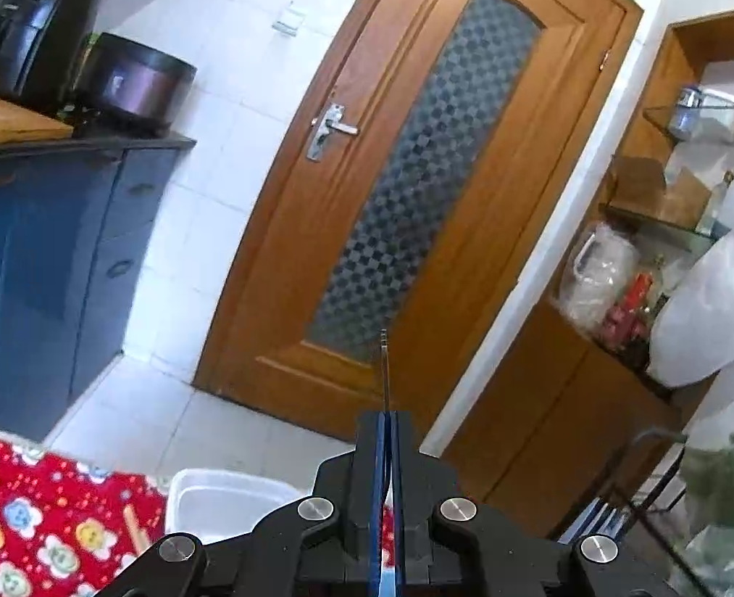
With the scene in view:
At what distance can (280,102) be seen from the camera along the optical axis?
123.0 centimetres

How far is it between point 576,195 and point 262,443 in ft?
4.384

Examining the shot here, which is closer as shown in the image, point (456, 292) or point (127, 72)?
point (127, 72)

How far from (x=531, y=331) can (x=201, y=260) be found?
1.062 metres

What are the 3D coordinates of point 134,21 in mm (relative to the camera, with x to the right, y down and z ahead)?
(-753, -877, 1085)

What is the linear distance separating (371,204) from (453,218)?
0.866ft

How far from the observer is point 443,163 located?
131.8 cm

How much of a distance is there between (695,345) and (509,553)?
2.430ft

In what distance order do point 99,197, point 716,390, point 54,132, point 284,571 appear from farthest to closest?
point 99,197
point 716,390
point 54,132
point 284,571

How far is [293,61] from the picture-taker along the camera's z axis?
3.903ft

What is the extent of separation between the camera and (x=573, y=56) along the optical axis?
1.213m

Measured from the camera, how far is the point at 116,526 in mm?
333

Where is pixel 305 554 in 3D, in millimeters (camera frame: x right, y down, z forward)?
(-12, 45, 70)

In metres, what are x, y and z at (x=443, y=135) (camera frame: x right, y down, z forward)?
(0.229, -0.497, 1.287)

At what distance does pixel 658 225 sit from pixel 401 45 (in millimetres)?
884

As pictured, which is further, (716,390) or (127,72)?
(127,72)

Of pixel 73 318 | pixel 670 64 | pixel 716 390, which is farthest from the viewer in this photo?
pixel 670 64

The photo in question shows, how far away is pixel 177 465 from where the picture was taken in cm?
114.2

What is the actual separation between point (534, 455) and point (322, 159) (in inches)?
40.05

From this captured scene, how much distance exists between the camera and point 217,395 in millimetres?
1507

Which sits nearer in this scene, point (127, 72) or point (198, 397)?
point (127, 72)

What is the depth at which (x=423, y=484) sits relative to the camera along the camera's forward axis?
88 mm

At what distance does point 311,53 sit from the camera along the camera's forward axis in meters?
1.185
